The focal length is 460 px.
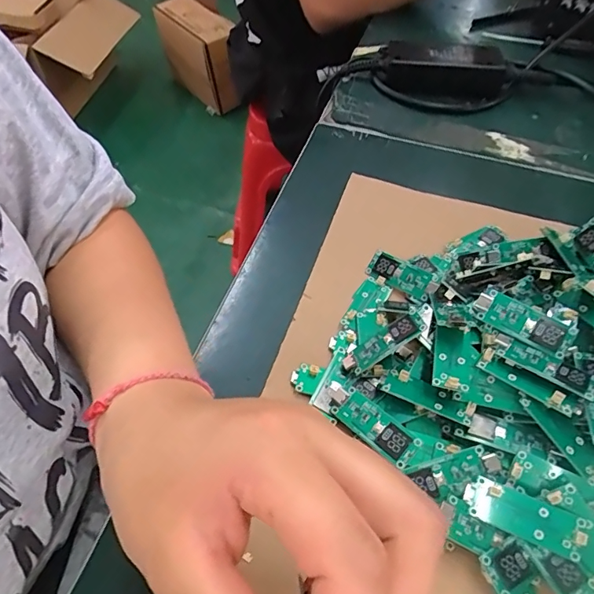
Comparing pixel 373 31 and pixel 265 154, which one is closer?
pixel 373 31

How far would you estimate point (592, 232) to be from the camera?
28.7 cm

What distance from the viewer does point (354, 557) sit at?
10.5cm

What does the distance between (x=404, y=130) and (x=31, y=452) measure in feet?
1.271

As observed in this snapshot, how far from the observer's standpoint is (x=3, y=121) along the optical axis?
21.9cm

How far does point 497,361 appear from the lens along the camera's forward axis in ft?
0.808

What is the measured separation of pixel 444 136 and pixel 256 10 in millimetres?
458

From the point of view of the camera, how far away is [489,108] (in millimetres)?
448

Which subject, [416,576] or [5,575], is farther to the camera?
[5,575]

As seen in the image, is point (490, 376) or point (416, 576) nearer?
point (416, 576)

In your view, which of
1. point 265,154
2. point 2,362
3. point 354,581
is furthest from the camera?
point 265,154

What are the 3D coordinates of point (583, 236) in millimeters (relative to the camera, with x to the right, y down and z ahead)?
(179, -38, 290)

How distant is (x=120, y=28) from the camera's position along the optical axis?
159.4 cm

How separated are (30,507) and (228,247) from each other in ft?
3.610

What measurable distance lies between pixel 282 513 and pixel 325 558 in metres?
0.015

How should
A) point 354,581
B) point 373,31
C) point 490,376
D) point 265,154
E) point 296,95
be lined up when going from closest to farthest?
1. point 354,581
2. point 490,376
3. point 373,31
4. point 296,95
5. point 265,154

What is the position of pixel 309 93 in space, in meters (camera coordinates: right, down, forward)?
(0.020, -0.336, 0.763)

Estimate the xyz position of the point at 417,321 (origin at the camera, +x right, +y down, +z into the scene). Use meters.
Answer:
(0.067, 0.014, 0.259)

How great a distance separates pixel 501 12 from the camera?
559 millimetres

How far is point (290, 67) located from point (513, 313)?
632 mm

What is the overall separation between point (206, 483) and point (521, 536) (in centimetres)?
16.5

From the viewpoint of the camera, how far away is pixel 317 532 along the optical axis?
10.9 centimetres

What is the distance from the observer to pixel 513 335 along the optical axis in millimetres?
251
